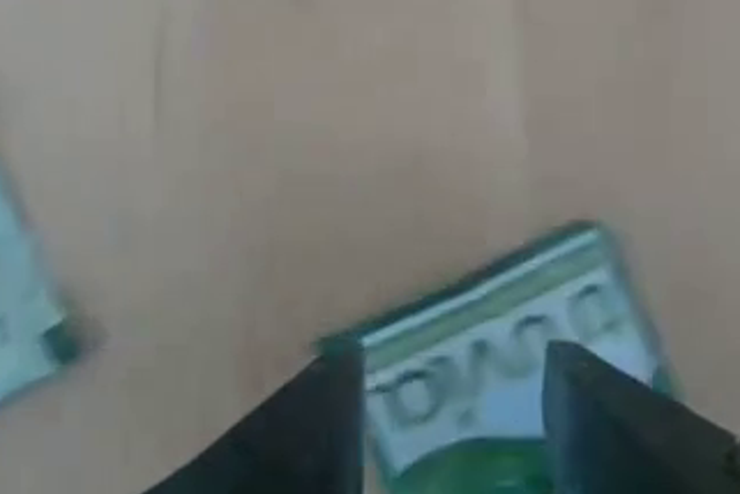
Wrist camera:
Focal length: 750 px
Q: whats the distance to the green sachet at pixel (455, 347) from the gripper fingers
Report lengths in cm. Return JSON.
A: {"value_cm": 1.2}
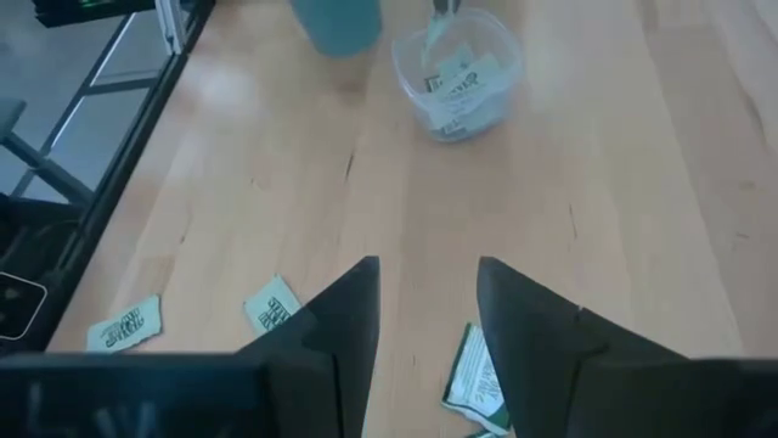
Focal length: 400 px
Q: whats the distance to the pale green sachet at pixel (128, 329) from the gripper fingers
Report lengths in cm. Return JSON.
A: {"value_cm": 28.7}
